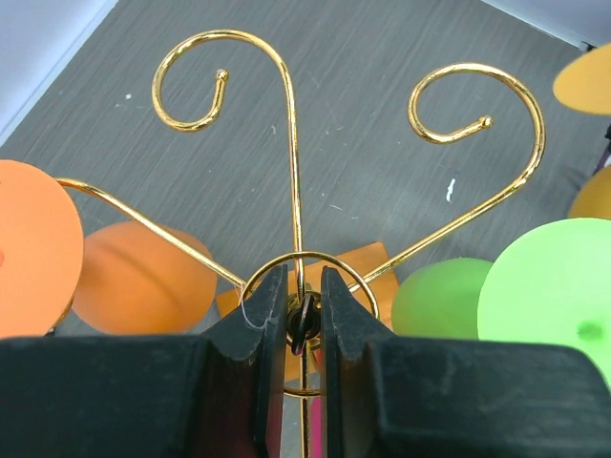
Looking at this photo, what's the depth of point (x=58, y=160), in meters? 0.499 m.
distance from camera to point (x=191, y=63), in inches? 20.6 in.
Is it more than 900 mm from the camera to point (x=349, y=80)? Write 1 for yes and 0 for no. 0
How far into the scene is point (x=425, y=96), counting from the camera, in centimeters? 51.2 cm.
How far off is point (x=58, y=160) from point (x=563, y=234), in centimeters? 57.0 cm.
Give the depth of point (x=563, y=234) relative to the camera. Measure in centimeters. 12.6 cm.
